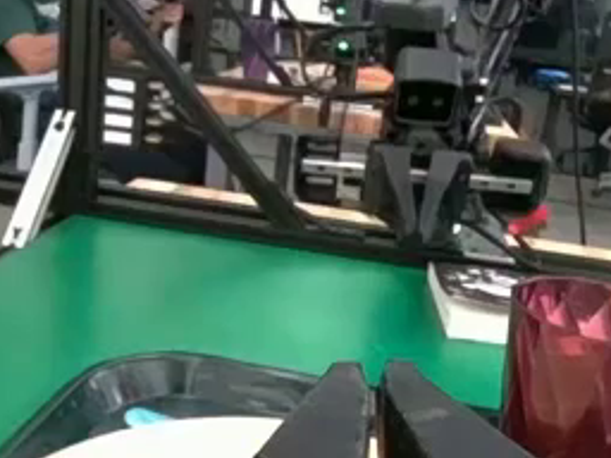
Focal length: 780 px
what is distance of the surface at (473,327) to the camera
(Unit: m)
0.623 m
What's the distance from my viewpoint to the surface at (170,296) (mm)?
641 mm
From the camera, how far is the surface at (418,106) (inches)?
23.0 in
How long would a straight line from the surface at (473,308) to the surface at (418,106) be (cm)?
17.0 cm
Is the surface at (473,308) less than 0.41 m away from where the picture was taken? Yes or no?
no
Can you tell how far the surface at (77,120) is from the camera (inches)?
31.3 in
